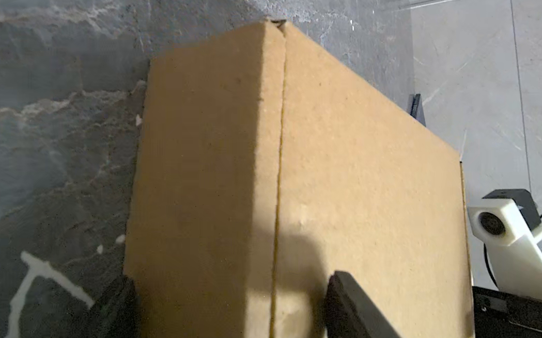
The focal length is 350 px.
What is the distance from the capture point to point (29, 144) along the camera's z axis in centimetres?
8.0

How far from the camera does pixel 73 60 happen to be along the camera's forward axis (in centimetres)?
8.7

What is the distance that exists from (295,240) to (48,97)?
0.242ft

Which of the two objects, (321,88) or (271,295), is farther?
(321,88)

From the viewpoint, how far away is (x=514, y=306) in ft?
1.08

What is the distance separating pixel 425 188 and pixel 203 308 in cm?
14.9

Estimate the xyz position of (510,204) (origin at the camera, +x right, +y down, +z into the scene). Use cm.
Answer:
(19.2, 2.2, 31.7)

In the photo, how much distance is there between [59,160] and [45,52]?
0.088ft

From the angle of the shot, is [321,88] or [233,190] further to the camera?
[321,88]

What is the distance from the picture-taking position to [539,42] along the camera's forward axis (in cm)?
70.2

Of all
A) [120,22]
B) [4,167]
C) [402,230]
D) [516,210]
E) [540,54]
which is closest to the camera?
[4,167]

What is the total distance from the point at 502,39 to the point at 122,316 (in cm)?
85.6

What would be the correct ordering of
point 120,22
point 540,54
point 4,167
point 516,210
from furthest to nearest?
point 540,54 → point 516,210 → point 120,22 → point 4,167

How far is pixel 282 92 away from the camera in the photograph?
94mm

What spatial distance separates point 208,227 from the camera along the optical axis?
0.09 m

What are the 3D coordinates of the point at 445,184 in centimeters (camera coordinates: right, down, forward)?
(10.7, 0.6, 23.7)

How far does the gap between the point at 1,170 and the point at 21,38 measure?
0.099 ft

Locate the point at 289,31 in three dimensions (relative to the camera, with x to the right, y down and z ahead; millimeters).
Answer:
(5, -37, 96)

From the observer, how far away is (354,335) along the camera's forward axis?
0.268 ft

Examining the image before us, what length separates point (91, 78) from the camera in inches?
3.65

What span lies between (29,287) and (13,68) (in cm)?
5.0

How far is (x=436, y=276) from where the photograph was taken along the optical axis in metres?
0.21
